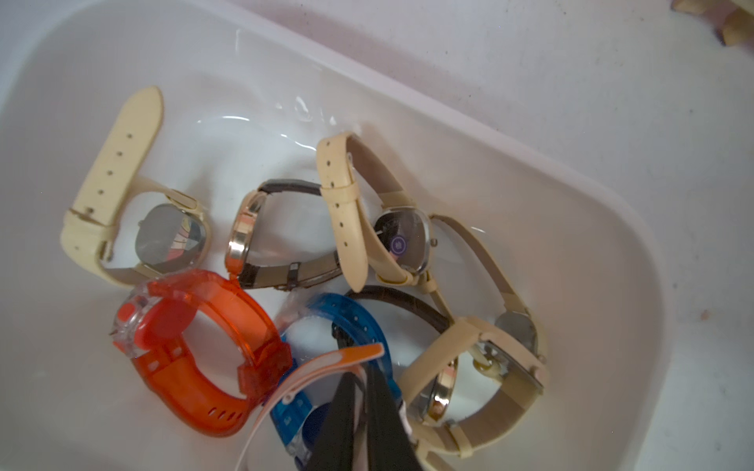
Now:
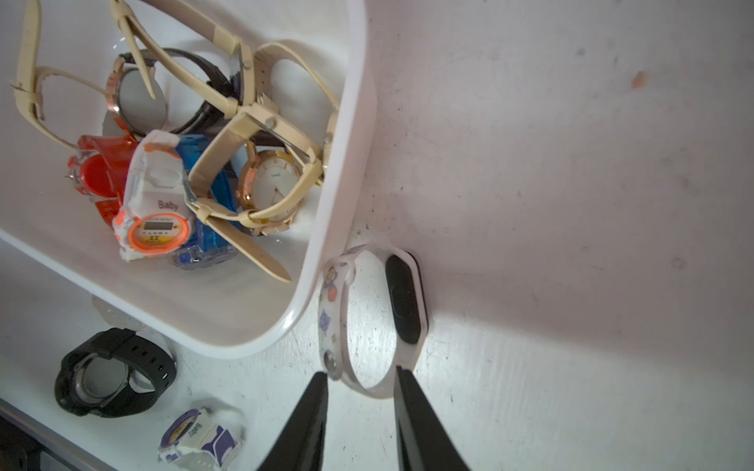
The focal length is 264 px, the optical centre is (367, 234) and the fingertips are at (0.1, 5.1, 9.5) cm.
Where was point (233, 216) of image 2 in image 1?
[450, 450]
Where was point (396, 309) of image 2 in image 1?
out of view
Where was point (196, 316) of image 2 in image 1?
out of view
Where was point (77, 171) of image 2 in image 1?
[137, 323]
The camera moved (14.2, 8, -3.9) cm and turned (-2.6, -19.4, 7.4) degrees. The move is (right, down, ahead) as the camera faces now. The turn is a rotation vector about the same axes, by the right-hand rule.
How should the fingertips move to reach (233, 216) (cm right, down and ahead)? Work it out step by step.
Match in image 1: (450, 450)
Lens distortion: small
Without the rotation = (450, 450) rotated by (2.6, 19.4, -7.4) degrees = (593, 452)
Shift in x = 593 − 233 = 360 px
Pixels from centre = 593 − 367 = 226 px
Depth = (focal length × move right − pixels from centre × move ahead) ÷ shift = (264 × 14.2 − 226 × (-3.9)) ÷ 360 = (3748.8 − (-881.4)) ÷ 360 = 4630.2 ÷ 360 = 12.9 cm
Right of the camera = (x − centre x) × depth ÷ focal length = (233 − 367) × 12.9 ÷ 264 = -6.5 cm
Down from the camera = (y − centre y) × depth ÷ focal length = (216 − 234) × 12.9 ÷ 264 = -0.9 cm
Offset = (right, down, depth) − fingertips = (-6.5, -0.9, 12.9) − (0.1, 5.1, 9.5) = (-6.6, -6.0, 3.4) cm
Is that point where the fingertips would close? no
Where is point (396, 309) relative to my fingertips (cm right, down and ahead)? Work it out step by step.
Match in image 1: out of view, so can't triangulate
Estimated depth ≈ 14.4 cm
Right of the camera ≈ 1.6 cm
Down from the camera ≈ 3.8 cm
Offset = (right, down, depth) − fingertips = (1.6, 3.8, 14.4) − (0.1, 5.1, 9.5) = (1.5, -1.3, 4.9) cm
Is that point where the fingertips would close? no
